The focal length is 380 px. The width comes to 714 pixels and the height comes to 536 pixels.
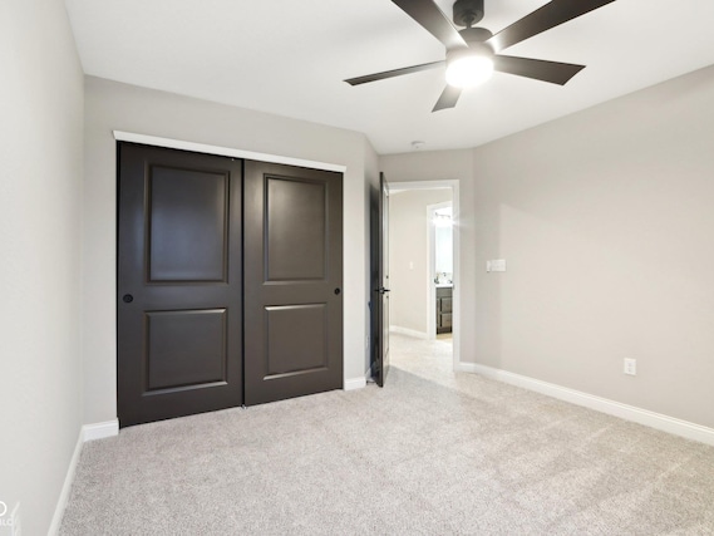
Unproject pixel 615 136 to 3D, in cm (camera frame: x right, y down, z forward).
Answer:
(199, -102, 291)

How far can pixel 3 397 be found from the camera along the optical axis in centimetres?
105

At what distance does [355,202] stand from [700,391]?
2.89m

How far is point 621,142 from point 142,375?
12.9 ft

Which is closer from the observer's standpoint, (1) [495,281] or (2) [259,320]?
(2) [259,320]

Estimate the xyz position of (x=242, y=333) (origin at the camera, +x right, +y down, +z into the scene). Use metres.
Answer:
(-0.92, 0.52, 3.02)

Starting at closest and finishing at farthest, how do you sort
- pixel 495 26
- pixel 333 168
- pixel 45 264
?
pixel 45 264 < pixel 495 26 < pixel 333 168

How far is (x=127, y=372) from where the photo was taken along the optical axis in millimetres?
2597

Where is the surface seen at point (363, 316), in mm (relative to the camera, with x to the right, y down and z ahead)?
(59, 468, 3612)

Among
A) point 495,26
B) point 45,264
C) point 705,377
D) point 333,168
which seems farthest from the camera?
point 333,168

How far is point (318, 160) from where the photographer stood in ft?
11.0

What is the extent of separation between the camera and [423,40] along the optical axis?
7.12ft

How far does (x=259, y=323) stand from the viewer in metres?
3.09

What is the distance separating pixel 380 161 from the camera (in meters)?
4.32

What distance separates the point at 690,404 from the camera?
99.1 inches

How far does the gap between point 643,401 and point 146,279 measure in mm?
3685

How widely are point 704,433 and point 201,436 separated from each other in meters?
3.27

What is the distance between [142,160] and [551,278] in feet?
11.3

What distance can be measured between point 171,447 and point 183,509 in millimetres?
686

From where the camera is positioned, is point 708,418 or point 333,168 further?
point 333,168

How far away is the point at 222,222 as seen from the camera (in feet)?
9.61

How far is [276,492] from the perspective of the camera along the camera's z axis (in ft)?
6.11

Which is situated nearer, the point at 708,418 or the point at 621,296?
the point at 708,418
